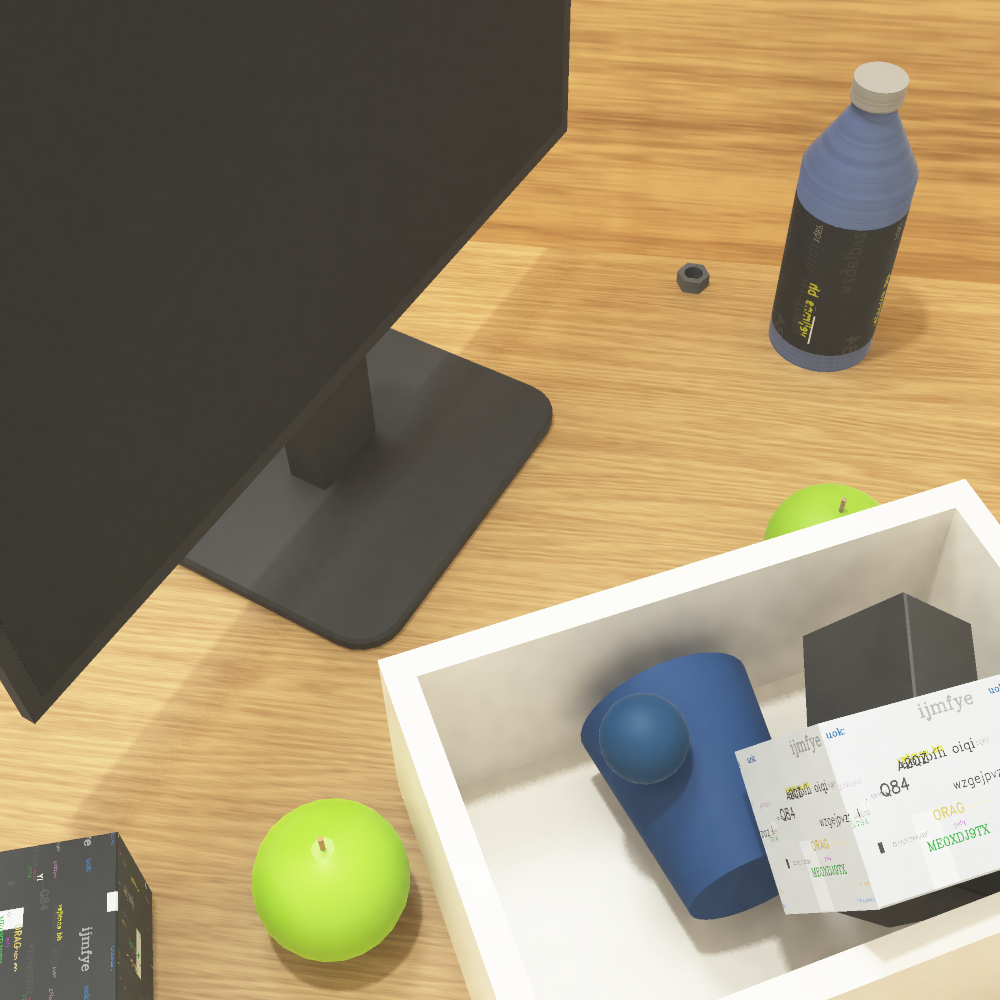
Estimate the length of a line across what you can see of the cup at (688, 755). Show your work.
True size ≈ 12.0 cm
Edges: (646, 670), (762, 902)
Apparent size = √((762 − 646)² + (902 − 670)²) = 259 px
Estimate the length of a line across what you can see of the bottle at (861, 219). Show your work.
True size ≈ 6.5 cm
Edges: (794, 201), (902, 231)
Apparent size = √((902 − 794)² + (231 − 201)²) = 112 px
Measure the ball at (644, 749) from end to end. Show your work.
True size ≈ 3.9 cm
Edges: (644, 693), (644, 783)
Apparent size = 783 − 693 = 90 px
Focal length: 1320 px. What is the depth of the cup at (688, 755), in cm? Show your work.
Depth = focal length × true size ÷ apparent size = 1320 × 12.0 ÷ 259 = 61.2 cm
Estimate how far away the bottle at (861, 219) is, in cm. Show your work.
Depth = focal length × true size ÷ apparent size = 1320 × 6.5 ÷ 112 = 76.6 cm
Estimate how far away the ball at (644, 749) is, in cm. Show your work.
Depth = focal length × true size ÷ apparent size = 1320 × 3.9 ÷ 90 = 57.2 cm
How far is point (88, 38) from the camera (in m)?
0.467
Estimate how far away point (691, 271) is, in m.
0.915
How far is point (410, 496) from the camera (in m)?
0.789
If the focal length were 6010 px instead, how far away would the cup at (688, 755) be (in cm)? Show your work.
Depth = focal length × true size ÷ apparent size = 6010 × 12.0 ÷ 259 = 278.5 cm
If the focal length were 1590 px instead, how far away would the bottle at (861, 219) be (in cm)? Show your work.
Depth = focal length × true size ÷ apparent size = 1590 × 6.5 ÷ 112 = 92.3 cm
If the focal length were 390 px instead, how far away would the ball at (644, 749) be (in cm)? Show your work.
Depth = focal length × true size ÷ apparent size = 390 × 3.9 ÷ 90 = 16.9 cm
